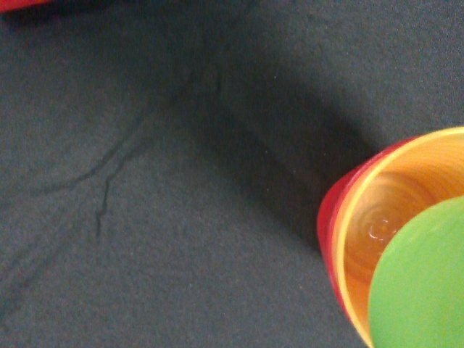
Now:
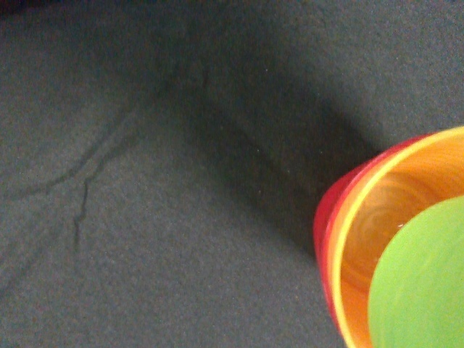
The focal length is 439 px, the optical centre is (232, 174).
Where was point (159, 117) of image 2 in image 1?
[175, 120]
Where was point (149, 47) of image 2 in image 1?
[167, 55]
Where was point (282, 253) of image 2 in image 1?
[288, 246]
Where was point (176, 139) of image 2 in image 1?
[191, 141]
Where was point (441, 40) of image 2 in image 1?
[436, 52]
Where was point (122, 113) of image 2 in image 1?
[141, 116]
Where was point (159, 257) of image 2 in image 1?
[174, 249]
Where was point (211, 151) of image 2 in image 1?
[223, 151]
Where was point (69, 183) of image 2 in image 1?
[92, 180]
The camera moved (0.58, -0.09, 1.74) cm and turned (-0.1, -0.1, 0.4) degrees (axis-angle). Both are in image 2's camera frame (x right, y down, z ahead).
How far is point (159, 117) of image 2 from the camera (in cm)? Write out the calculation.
Same point in image 1: (175, 120)
Lens distortion: small
Without the rotation = (175, 120) rotated by (0.1, 0.1, -0.4) degrees = (175, 120)
Shift in x = 175 - 159 = 16 px
Pixels from centre = 175 - 232 = -57 px
Depth = (focal length * move right - pixels from centre * move ahead) / shift = (439 * 0.58 - (-57) * 1.74) / 16 = (254.62 - (-99.18)) / 16 = 353.8 / 16 = 22.1 cm
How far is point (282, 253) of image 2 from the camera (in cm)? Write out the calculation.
Same point in image 1: (288, 246)
Lens distortion: small
Without the rotation = (288, 246) rotated by (0.1, 0.1, -0.4) degrees = (289, 245)
Shift in y = 245 - 253 = -8 px, too small to triangulate
Depth: about 21.2 cm
